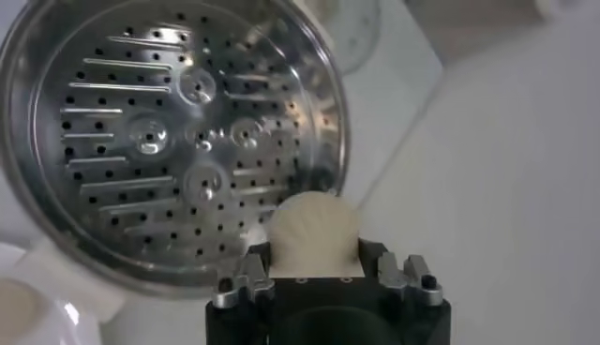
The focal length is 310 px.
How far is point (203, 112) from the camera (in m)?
0.33
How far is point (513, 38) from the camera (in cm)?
67.2
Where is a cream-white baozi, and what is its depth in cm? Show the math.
Location: (314, 231)
Endpoints: (267, 234), (358, 234)
Size in the image = 358 - 267 = 91 px
Actual size ≈ 6.6 cm
Depth = focal length · actual size / size in the image = 310 · 6.6 / 91 = 22.5 cm
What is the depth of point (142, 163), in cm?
30.5
